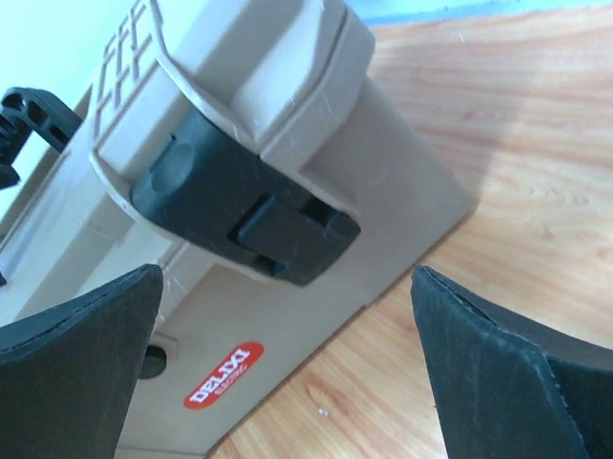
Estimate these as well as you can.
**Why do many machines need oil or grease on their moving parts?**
Lubrication reduces friction, so the parts wear more slowly and run cooler.

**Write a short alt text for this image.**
Gripper near a grey plastic case

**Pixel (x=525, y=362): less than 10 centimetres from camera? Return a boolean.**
True

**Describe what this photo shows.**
A grey plastic case with black fittings sits on a surface with a wood-grain look. Two dark gripper fingers reach in from the bottom of the view, one on each side.

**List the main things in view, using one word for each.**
Case, latch, label, gripper, table

